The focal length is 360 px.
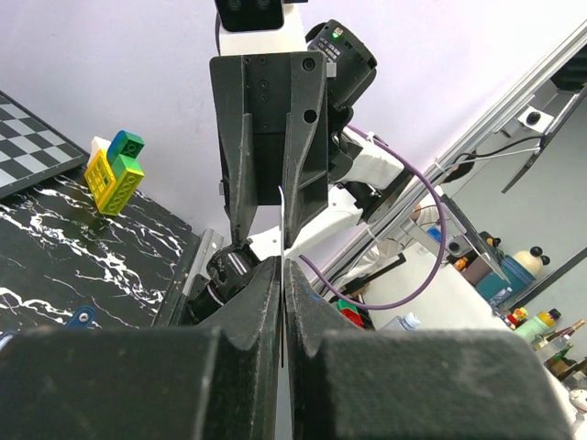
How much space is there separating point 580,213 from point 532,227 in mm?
327

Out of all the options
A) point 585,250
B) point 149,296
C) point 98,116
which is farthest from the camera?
point 585,250

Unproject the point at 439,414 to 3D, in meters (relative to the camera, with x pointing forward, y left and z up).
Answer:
(0.029, -0.013, -0.016)

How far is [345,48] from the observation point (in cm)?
29.1

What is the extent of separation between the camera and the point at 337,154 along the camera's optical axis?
367mm

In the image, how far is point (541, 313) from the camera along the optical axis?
2.414 meters

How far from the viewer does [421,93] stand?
28.20 inches

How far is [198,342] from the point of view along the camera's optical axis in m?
0.037

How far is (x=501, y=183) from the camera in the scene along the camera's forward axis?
11.008 feet

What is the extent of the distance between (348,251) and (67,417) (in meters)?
0.835

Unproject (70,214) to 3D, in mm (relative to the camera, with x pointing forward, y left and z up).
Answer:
(556, 338, 13)

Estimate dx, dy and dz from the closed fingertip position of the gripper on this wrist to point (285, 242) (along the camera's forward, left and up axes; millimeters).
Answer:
(36, -1, 8)

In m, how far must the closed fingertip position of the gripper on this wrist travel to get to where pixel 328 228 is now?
0.439

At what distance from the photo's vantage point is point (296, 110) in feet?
0.697

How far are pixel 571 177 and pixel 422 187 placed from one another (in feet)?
9.723

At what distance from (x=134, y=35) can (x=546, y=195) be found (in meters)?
3.372

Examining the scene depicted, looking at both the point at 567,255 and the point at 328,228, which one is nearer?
the point at 328,228

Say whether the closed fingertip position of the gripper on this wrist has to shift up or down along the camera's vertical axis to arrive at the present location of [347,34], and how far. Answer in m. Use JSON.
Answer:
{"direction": "up", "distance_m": 0.172}

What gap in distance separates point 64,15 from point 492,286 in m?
3.074

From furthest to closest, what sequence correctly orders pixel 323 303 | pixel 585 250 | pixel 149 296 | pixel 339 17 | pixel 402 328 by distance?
pixel 585 250
pixel 402 328
pixel 339 17
pixel 149 296
pixel 323 303

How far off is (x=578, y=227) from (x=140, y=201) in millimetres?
3145

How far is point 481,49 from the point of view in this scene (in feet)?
2.253

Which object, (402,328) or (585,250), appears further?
(585,250)

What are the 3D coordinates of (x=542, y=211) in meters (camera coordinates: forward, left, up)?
(2.925, -2.107, 0.096)

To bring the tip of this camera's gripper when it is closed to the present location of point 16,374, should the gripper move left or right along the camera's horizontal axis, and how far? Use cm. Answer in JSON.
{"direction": "left", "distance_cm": 2.2}

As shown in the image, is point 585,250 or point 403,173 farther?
point 585,250

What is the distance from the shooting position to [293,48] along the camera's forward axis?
233 millimetres
